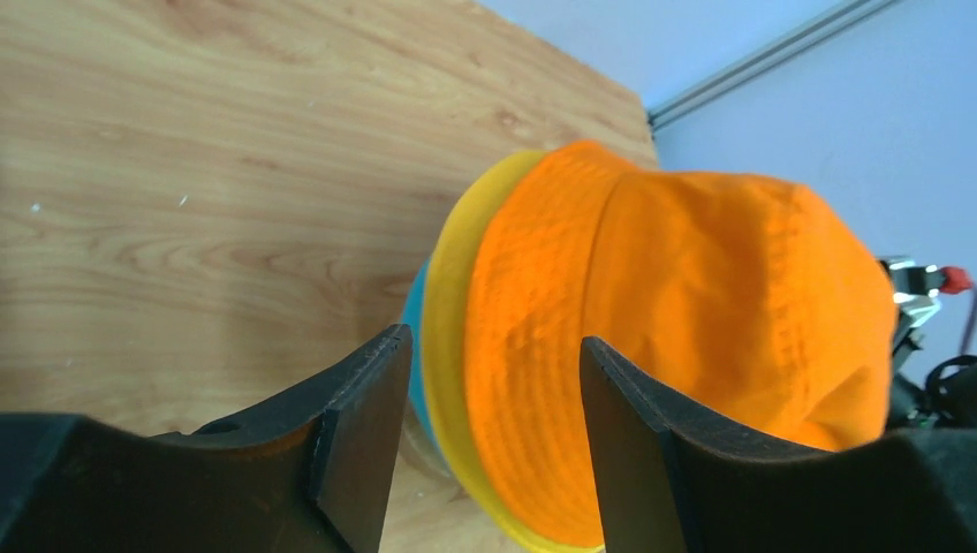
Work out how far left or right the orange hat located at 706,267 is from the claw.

8.2 cm right.

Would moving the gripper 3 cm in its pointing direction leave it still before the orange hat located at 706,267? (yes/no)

Yes.

